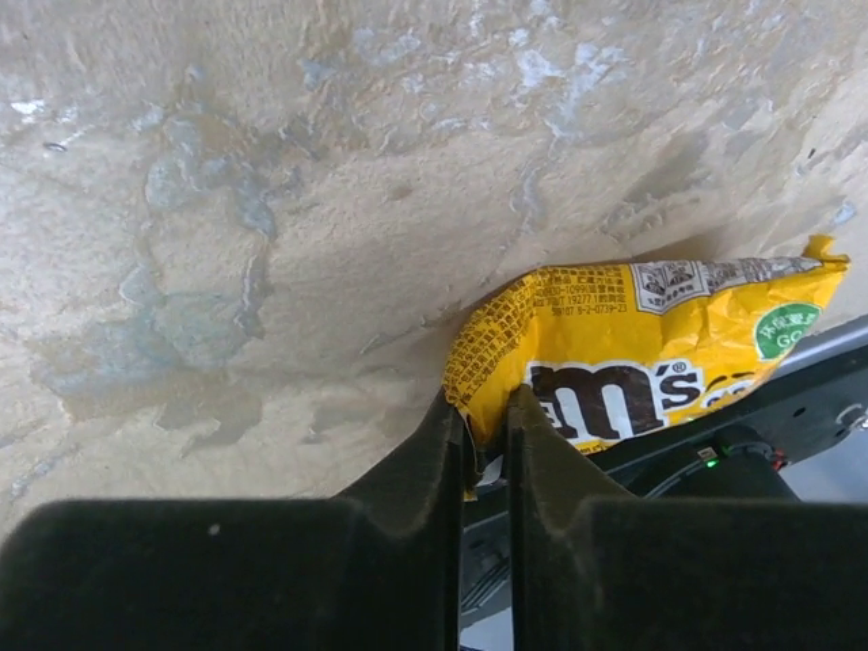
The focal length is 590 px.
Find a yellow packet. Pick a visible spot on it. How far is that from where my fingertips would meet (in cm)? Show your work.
Where the fingertips would meet: at (487, 395), depth: about 15.0 cm
Yellow packet: at (636, 342), depth: about 13.6 cm
Ahead = object depth - fingertip depth = 13.6 - 15.0 = -1.4 cm
Right of the fingertips: about 3.4 cm
Down from the fingertips: about -1.4 cm
Total distance = sqrt(ahead^2 + right^2 + down^2) = sqrt((-1.4)^2 + 3.4^2 + (-1.4)^2) = 3.9 cm
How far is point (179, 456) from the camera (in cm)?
14.0
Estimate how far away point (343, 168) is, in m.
0.106
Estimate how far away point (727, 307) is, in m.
0.131
